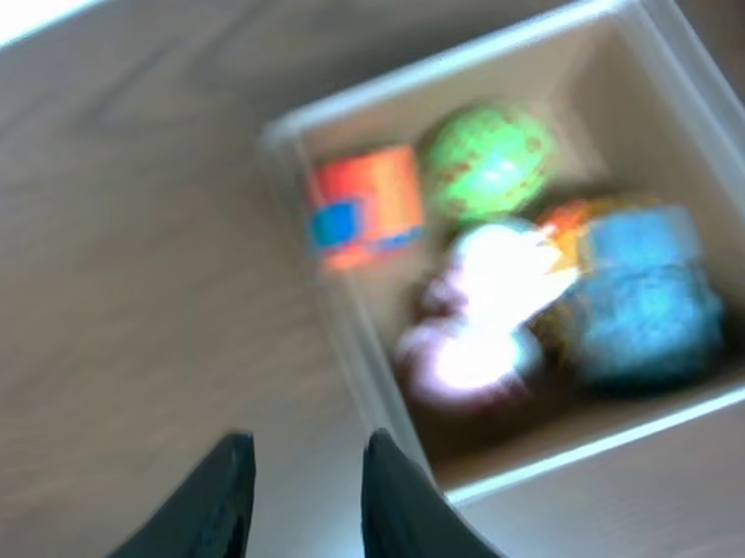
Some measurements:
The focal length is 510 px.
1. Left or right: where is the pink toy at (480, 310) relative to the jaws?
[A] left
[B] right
B
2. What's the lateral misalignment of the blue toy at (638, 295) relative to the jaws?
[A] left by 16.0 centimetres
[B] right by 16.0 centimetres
B
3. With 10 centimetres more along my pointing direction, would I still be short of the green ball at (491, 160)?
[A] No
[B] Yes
B
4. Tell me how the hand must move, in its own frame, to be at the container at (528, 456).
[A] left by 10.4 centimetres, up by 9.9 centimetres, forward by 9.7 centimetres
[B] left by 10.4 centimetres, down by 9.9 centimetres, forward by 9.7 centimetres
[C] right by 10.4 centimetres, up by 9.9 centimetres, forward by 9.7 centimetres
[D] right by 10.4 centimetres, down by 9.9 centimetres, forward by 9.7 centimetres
D
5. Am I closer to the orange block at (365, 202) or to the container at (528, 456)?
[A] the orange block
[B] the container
B
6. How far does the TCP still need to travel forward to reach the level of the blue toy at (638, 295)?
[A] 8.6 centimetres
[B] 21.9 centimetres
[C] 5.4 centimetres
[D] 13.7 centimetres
D
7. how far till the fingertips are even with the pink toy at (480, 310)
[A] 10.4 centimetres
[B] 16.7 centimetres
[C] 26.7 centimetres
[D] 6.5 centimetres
B
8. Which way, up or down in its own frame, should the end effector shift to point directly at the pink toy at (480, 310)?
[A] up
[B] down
B
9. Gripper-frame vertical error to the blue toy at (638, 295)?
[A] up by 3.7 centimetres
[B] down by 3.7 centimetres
B
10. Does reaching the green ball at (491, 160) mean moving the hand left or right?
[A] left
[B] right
B
